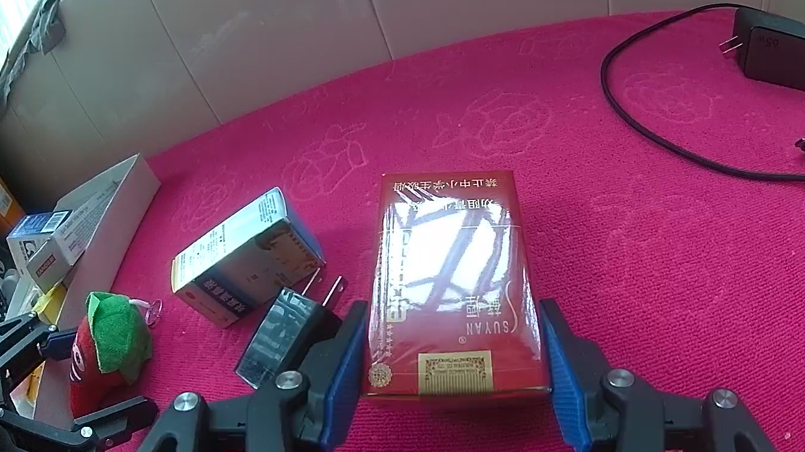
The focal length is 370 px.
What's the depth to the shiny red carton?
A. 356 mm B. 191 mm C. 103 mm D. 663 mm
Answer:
C. 103 mm
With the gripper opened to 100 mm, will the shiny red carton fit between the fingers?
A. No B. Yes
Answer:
B. Yes
